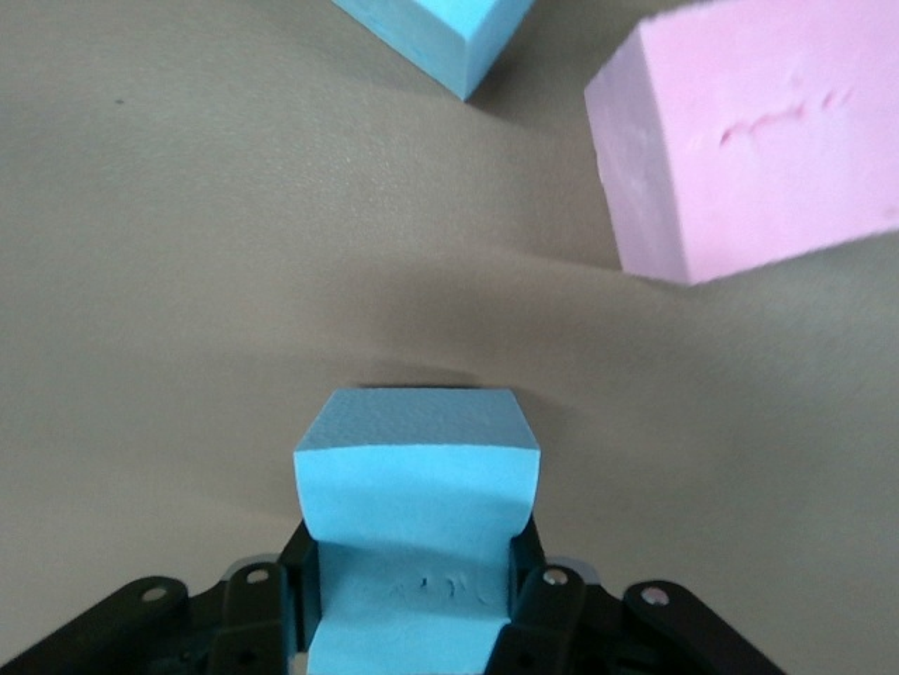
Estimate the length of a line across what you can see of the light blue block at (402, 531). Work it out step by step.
Physical span ≈ 5.1 cm
Edges: (311, 531), (519, 531)
Span in the image = 519 − 311 = 208 px
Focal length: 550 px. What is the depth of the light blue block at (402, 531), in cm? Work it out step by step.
Depth = focal length × physical span / span in the image = 550 × 5.1 / 208 = 13.5 cm
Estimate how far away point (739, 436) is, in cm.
20.4
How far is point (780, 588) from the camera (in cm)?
21.6
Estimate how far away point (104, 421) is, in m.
0.206
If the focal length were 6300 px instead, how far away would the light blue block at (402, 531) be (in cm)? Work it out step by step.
Depth = focal length × physical span / span in the image = 6300 × 5.1 / 208 = 154.5 cm
